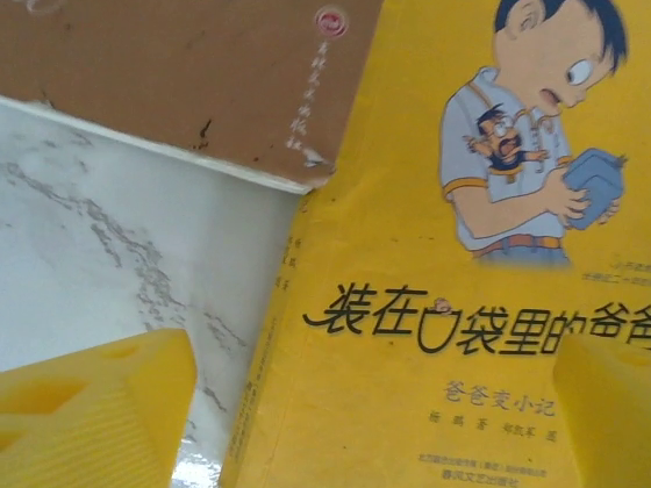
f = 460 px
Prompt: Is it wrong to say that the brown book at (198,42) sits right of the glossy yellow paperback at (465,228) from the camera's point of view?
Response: yes

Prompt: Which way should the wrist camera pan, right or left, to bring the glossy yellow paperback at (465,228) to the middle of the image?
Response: right

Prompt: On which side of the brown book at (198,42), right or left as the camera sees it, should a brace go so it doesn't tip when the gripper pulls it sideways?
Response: right

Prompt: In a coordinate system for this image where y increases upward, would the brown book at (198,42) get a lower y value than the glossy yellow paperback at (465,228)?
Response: no

